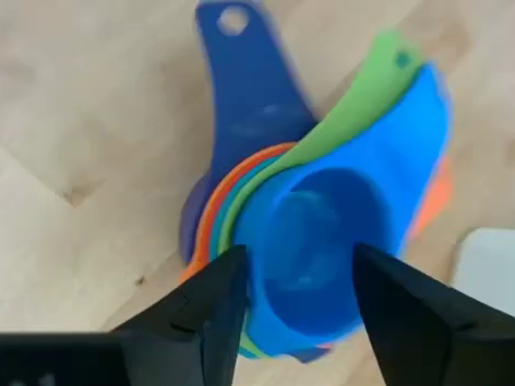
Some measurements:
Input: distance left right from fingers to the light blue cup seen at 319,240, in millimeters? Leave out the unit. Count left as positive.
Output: -10
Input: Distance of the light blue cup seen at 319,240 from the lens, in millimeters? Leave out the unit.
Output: 134
